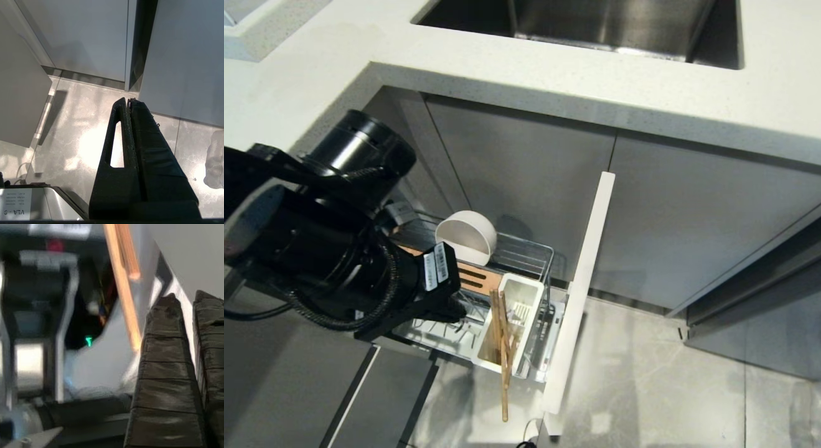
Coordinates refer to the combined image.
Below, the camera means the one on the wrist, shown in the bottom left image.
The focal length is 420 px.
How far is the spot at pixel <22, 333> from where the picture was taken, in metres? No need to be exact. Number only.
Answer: 0.83
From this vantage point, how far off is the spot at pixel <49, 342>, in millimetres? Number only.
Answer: 853
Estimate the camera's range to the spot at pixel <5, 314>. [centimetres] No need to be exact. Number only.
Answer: 80
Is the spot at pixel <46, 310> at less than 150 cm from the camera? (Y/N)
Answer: Y
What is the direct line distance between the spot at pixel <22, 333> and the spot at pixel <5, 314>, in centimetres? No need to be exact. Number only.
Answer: 5
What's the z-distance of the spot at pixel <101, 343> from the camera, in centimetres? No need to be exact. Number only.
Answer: 92
